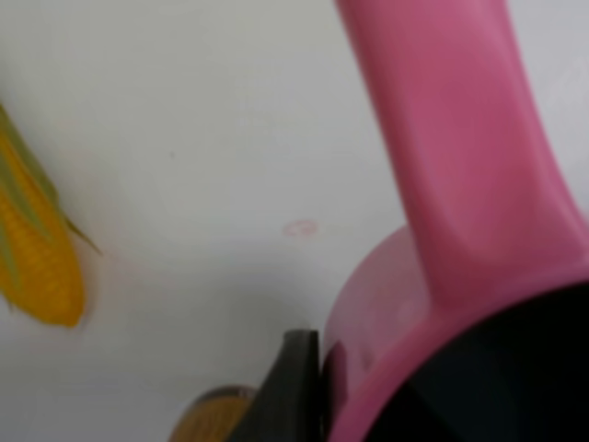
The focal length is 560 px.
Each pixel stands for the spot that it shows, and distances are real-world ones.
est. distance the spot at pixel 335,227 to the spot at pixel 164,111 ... 0.11 meters
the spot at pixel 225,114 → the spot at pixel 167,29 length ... 0.05 meters
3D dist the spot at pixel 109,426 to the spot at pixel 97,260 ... 0.08 meters
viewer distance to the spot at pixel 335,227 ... 0.29 meters
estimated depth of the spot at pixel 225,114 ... 0.29 meters
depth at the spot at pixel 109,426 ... 0.28 meters
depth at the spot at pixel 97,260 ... 0.28 meters
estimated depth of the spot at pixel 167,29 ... 0.29 meters
